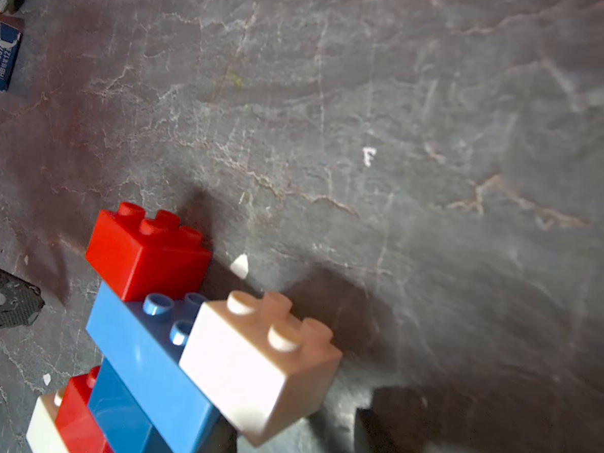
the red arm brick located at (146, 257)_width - 4.3 cm
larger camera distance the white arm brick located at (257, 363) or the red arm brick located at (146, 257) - The red arm brick
